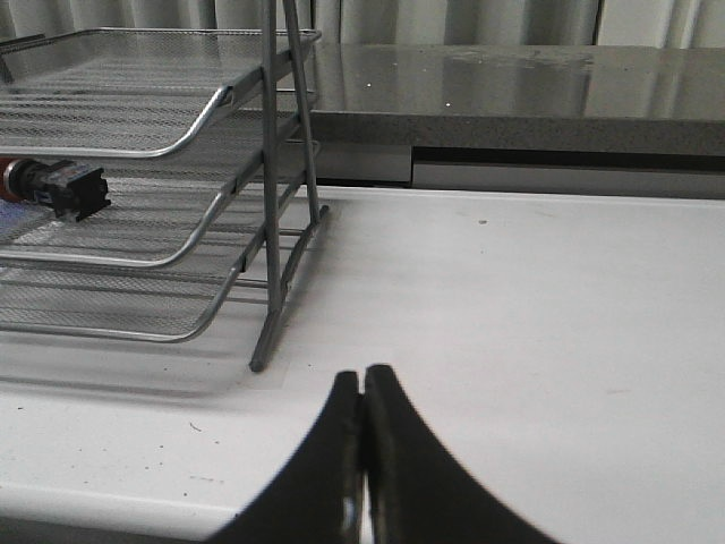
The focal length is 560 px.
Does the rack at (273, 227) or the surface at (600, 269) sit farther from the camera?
surface at (600, 269)
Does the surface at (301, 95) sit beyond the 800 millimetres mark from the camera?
No
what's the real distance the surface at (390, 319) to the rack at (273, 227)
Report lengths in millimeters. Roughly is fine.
120
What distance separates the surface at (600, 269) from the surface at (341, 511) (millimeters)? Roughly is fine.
507
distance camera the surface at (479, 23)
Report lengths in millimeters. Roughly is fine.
1281
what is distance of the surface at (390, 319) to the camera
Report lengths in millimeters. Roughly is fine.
451
